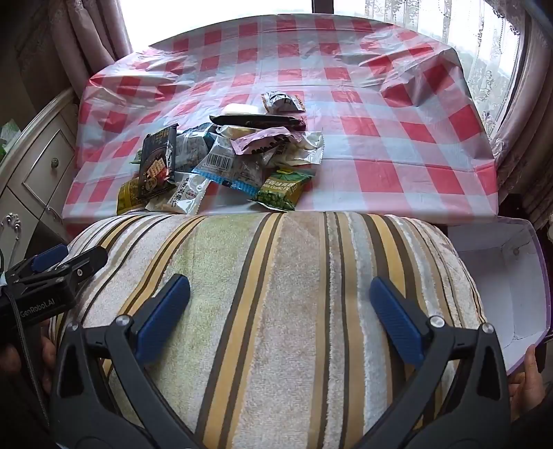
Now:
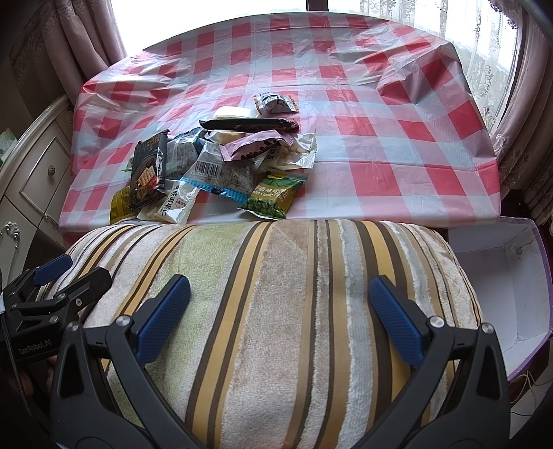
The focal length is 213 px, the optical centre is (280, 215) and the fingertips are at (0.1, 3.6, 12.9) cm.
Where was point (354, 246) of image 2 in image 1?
[362, 234]
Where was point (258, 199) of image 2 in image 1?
[268, 191]
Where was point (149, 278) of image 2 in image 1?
[162, 262]
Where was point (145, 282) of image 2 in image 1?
[159, 266]
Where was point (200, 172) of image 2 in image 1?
[212, 164]
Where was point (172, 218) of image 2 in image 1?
[182, 209]
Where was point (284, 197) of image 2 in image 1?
[293, 190]
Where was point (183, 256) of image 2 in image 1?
[197, 242]
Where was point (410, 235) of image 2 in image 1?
[412, 227]
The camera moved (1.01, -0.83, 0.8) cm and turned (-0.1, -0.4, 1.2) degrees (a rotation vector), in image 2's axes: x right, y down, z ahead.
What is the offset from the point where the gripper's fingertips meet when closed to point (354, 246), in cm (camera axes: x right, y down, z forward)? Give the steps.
In image 1: (362, 234)
Lens distortion: small
With the camera's turn undone = (362, 234) rotated by (0.1, 0.4, -1.2) degrees = (364, 232)
Disparity in y = 232 − 246 = -14 px
Pixels from centre = 232 − 215 = 17 px
Depth = (focal length × move down − pixels from centre × move ahead) / disparity = (213 × (-0.83) − 17 × 0.8) / (-14) = (-176.79 − 13.6) / (-14) = -190.39 / (-14) = 13.6 cm
Right of the camera ≈ 5.0 cm
Down from the camera ≈ 2.1 cm
From the fingertips = (right, down, depth) − fingertips = (5.0, 2.1, 13.6) − (0.1, 3.6, 12.9) = (4.9, -1.5, 0.7) cm
Between the fingers? maybe
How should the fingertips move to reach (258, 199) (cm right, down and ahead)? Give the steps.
In image 1: (268, 191)
Lens distortion: small
With the camera's turn undone = (268, 191) rotated by (0.1, 0.4, -1.2) degrees = (269, 191)
Disparity in x = 269 − 258 = 11 px
Pixels from centre = 269 − 280 = -11 px
Depth = (focal length × move right − pixels from centre × move ahead) / disparity = (213 × 1.01 − (-11) × 0.8) / 11 = (215.13 − (-8.8)) / 11 = 223.93 / 11 = 20.4 cm
Right of the camera = (x − centre x) × depth / focal length = (258 − 280) × 20.4 / 213 = -2.1 cm
Down from the camera = (y − centre y) × depth / focal length = (199 − 215) × 20.4 / 213 = -1.5 cm
From the fingertips = (right, down, depth) − fingertips = (-2.1, -1.5, 20.4) − (0.1, 3.6, 12.9) = (-2.2, -5.1, 7.5) cm
Between the fingers? no
